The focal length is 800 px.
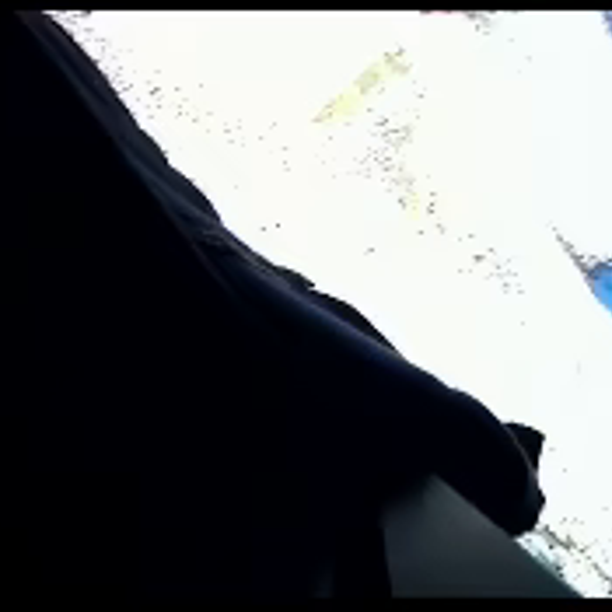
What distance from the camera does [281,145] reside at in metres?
0.470

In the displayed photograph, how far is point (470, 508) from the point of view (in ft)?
0.407

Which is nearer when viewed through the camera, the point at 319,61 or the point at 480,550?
the point at 480,550

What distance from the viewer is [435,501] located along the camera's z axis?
0.412ft

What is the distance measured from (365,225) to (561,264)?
4.53 inches

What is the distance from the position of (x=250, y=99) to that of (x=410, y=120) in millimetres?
94

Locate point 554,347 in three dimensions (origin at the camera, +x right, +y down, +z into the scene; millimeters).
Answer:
(144, 25, 474)

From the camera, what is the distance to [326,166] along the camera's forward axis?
1.545ft

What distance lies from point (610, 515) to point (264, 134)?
0.300 m

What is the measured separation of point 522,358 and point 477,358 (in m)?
0.026

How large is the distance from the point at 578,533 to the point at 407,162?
0.238 metres

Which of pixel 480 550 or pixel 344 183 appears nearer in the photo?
pixel 480 550

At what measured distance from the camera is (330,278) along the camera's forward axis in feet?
1.538

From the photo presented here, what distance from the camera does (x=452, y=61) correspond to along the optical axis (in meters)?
0.474

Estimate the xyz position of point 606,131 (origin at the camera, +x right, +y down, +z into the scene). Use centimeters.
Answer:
(17.1, -10.0, 47.7)

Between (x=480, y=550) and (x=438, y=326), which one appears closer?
(x=480, y=550)

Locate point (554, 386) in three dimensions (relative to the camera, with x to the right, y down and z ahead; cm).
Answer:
(14.4, 4.7, 47.4)

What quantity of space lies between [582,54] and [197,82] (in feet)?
0.722

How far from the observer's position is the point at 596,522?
475 millimetres

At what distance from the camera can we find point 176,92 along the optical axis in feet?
1.535

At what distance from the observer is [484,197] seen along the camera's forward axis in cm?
47.4
